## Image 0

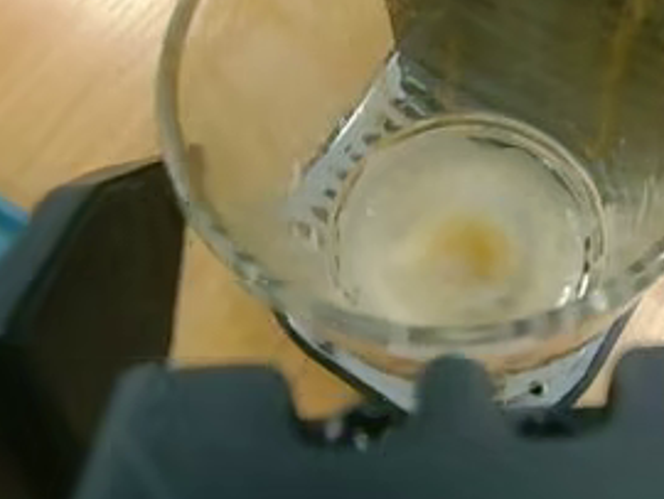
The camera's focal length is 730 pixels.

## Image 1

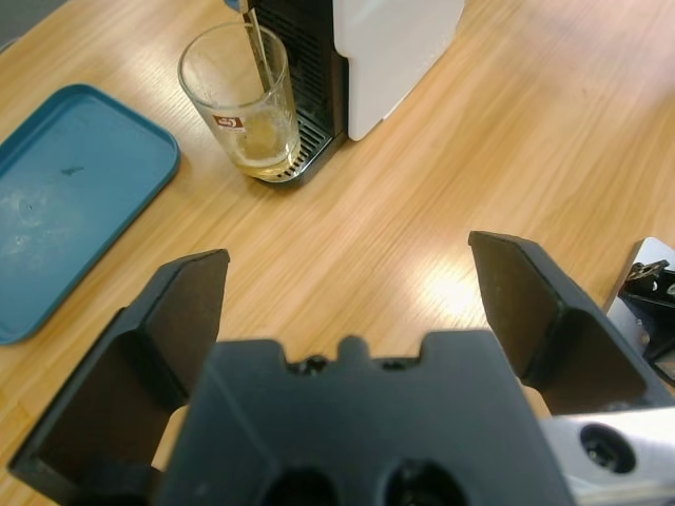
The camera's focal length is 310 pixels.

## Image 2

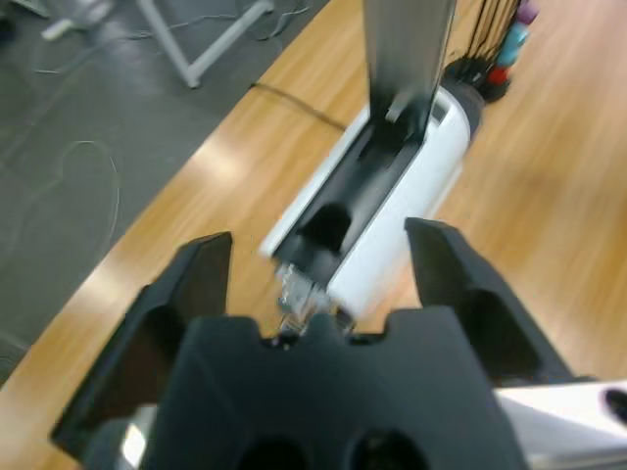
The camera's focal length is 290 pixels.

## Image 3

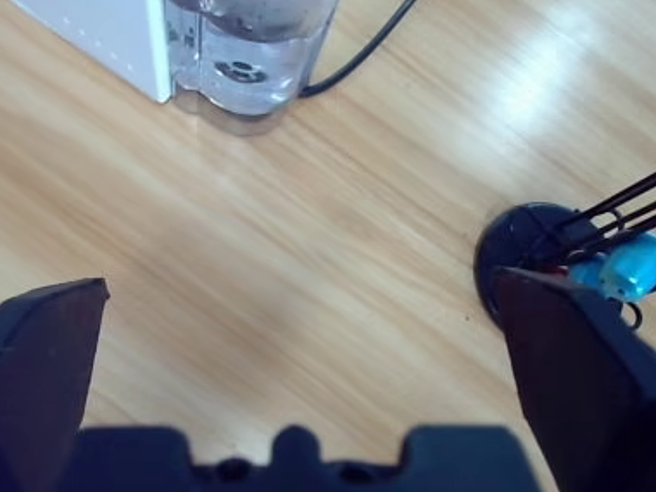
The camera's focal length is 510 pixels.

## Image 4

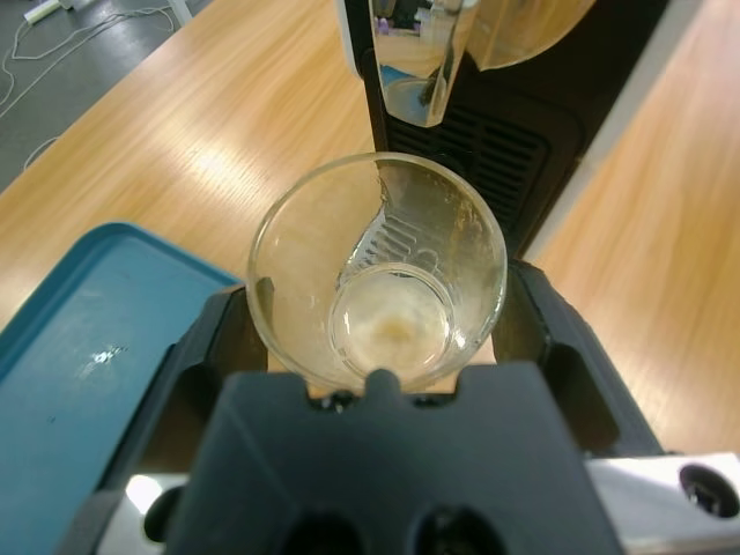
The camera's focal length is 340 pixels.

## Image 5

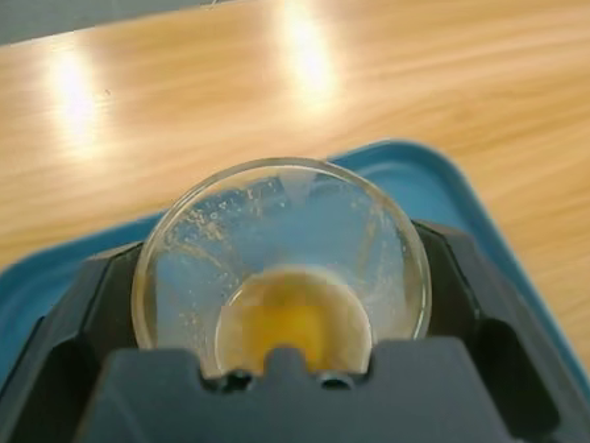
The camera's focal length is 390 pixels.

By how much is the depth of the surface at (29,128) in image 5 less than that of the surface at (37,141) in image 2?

1.457 m

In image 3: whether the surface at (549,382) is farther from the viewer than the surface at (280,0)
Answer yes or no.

No

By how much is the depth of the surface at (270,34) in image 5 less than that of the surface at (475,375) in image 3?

0.083 m

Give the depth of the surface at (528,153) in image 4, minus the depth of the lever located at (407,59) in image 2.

-0.047 m

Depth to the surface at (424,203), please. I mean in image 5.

0.207 m

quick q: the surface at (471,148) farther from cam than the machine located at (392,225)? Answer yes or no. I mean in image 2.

Yes

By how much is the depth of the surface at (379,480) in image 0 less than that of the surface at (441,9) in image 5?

0.224 m

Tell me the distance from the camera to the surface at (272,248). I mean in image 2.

0.223 m

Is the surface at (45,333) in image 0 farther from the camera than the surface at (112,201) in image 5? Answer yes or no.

No

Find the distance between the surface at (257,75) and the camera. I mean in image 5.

0.240 m

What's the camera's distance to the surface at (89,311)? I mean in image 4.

0.238 m

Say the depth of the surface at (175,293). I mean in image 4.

0.236 m

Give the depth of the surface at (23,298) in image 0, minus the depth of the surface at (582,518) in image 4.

0.045 m

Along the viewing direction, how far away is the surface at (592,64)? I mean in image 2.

0.481 m

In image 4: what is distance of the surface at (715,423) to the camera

0.178 m

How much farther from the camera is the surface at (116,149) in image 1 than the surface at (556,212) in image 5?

0.095 m

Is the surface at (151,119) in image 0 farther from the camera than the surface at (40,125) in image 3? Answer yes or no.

No

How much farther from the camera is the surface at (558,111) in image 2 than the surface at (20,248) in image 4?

0.191 m

